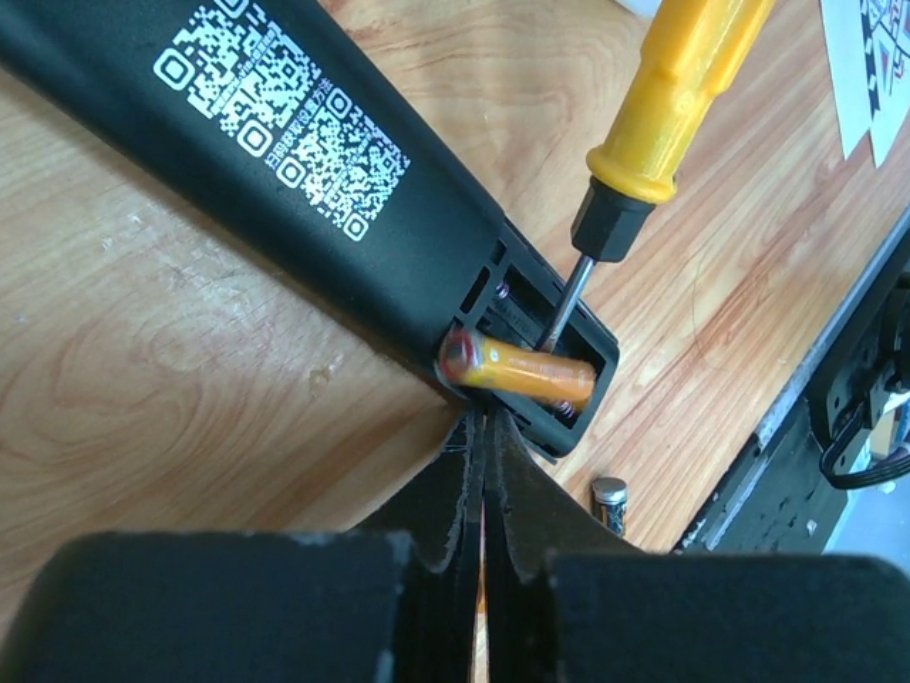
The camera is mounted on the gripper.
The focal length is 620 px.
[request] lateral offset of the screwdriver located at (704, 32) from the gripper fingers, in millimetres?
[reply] I'd say 37 mm to the right.
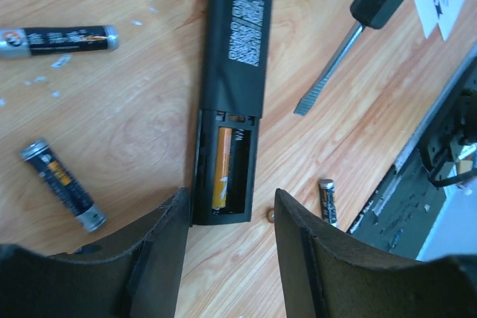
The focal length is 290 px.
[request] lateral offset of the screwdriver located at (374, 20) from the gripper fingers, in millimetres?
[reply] I'd say 47 mm to the right.
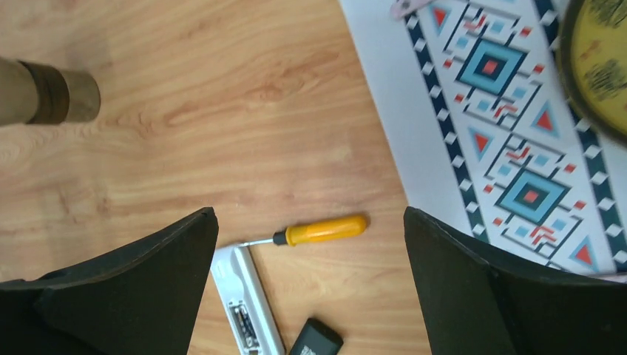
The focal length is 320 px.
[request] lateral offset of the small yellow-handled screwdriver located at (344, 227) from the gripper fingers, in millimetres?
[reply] I'd say 35 mm to the right.
